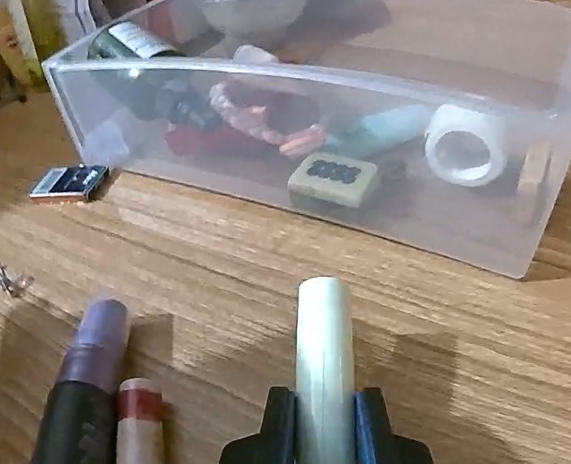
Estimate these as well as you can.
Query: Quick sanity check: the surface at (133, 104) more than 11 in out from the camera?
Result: No
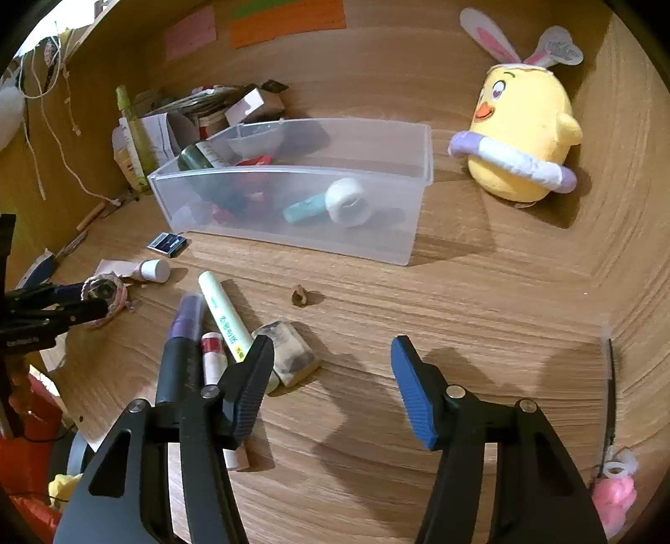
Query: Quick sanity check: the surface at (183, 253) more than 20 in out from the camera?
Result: No
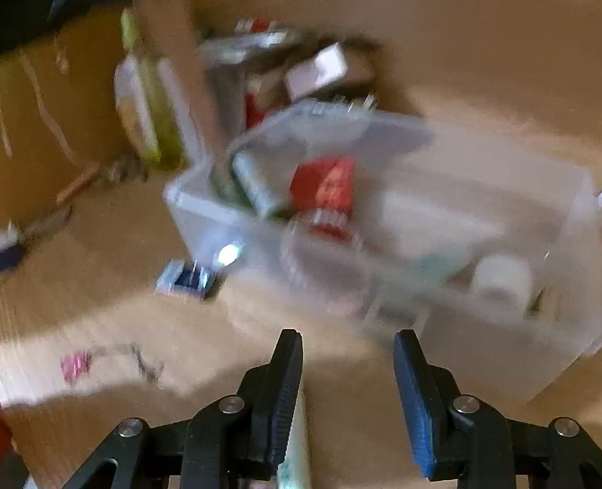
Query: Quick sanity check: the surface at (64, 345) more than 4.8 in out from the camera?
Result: Yes
